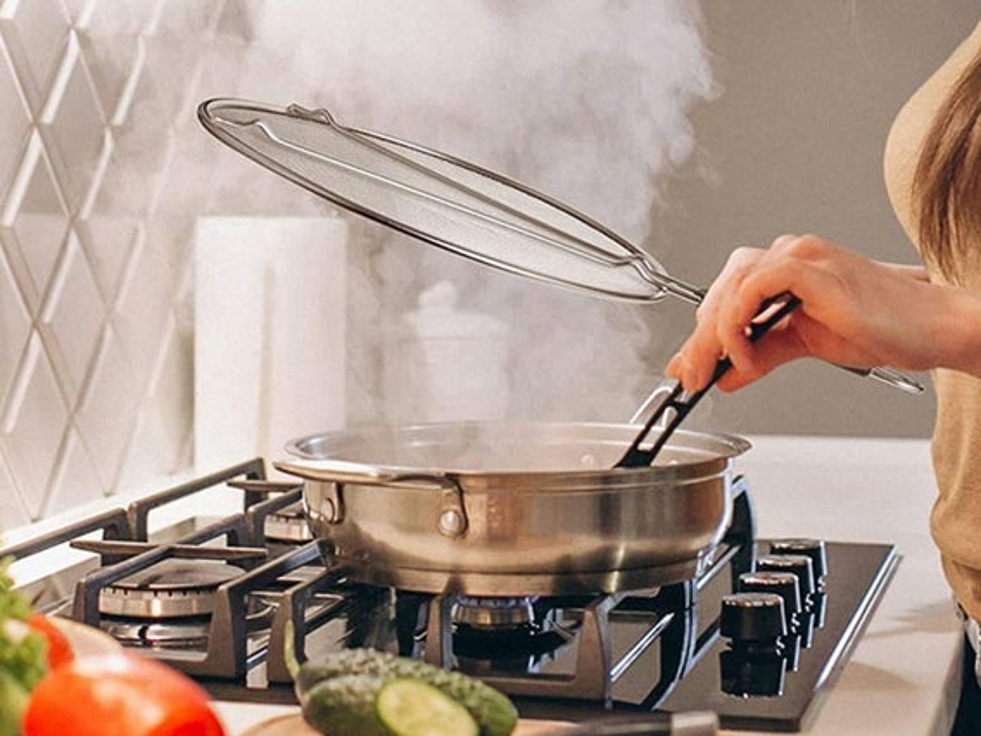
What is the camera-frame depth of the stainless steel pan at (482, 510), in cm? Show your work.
Edge pixels: (275, 462), (749, 450)
Physical span parallel to the image plane: about 21.1 cm
Span in the image = sqrt((749 - 275)^2 + (462 - 450)^2) = 474 px
Focal length: about 1860 px
Distance from the camera = focal length * physical span / span in the image = 1860 * 21.1 / 474 = 82.8 cm
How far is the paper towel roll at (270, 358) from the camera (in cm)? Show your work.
Edge pixels: (267, 217), (267, 461)
Physical span parallel to the image plane: about 17.7 cm
Span in the image = 461 - 217 = 244 px
Distance from the camera = focal length * physical span / span in the image = 1860 * 17.7 / 244 = 134.9 cm
